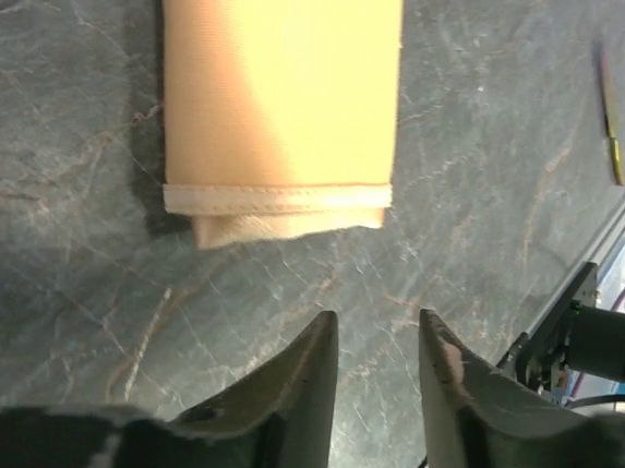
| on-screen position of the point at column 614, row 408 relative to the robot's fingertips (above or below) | Below |
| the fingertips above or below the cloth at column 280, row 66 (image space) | Below |
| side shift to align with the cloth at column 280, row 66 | Left: 0.025 m |
